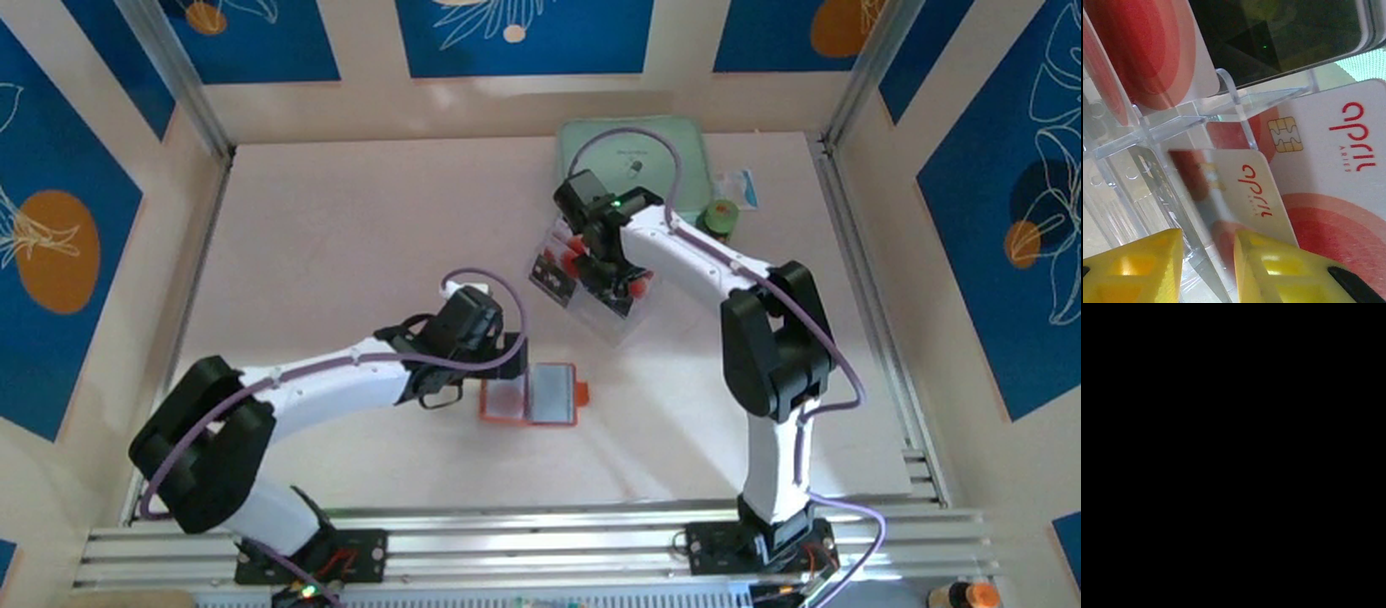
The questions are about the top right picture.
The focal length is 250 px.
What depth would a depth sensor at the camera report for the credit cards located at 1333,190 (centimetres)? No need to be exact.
About 7 cm from the camera.

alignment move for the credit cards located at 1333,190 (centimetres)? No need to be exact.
Jog 4 cm to the right and 3 cm up.

